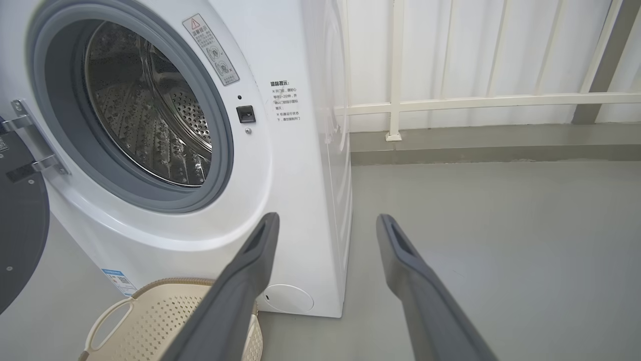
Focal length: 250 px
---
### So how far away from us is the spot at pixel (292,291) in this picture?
Close to 475 millimetres.

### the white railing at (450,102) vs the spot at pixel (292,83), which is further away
The white railing at (450,102) is further.

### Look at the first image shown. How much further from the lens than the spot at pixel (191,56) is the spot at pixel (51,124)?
Looks like 86 millimetres.

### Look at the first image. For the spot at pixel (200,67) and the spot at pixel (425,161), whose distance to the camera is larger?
That's the spot at pixel (425,161).

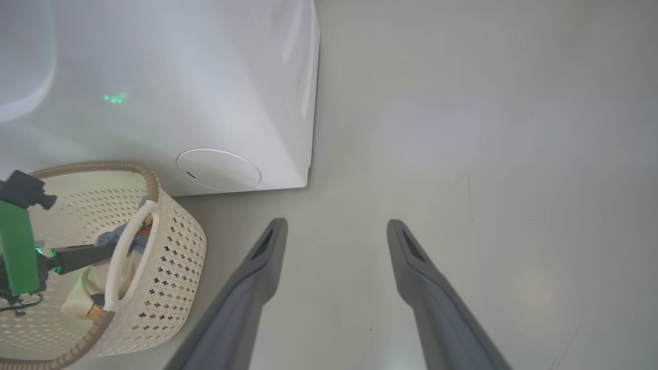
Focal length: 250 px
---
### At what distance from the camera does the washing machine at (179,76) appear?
202 millimetres from the camera.

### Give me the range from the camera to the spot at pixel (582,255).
Around 279 millimetres.

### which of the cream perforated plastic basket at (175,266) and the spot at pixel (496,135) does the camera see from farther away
The spot at pixel (496,135) is deeper.

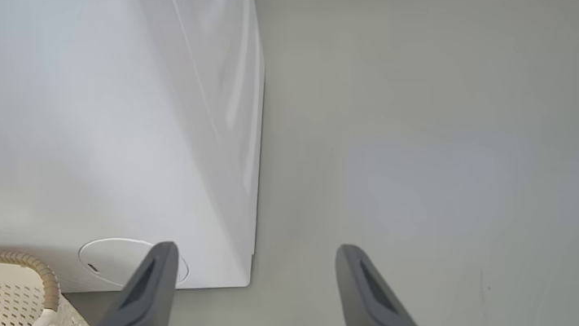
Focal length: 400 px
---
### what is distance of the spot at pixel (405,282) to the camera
The spot at pixel (405,282) sits about 413 millimetres away.

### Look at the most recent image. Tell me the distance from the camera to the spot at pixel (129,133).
That's 239 millimetres.

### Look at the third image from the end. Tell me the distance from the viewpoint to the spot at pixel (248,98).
Maybe 303 millimetres.

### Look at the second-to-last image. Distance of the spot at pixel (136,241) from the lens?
Looks like 244 millimetres.

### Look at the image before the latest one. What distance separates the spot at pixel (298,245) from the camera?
About 349 millimetres from the camera.

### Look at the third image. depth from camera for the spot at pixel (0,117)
The depth is 224 millimetres.

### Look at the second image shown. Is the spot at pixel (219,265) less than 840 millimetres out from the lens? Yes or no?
yes

